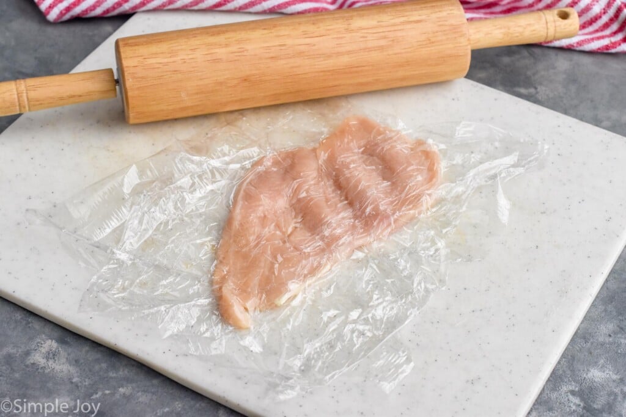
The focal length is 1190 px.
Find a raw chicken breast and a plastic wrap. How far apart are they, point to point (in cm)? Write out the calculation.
Raw chicken breast: pixel (316, 212), depth ≈ 78.8 cm
Plastic wrap: pixel (291, 235), depth ≈ 78.2 cm
Gap in the image plane ≈ 2.3 cm
Depth gap = 78.8 − 78.2 = 0.6 cm
Total distance = √(gap in the image plane² + depth gap²) = √(2.3² + 0.6²) = 2.4 cm
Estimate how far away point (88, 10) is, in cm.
94.3
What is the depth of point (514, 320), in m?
0.766
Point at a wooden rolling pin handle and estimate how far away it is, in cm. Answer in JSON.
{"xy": [524, 29], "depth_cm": 89.0}
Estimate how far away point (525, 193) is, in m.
0.826
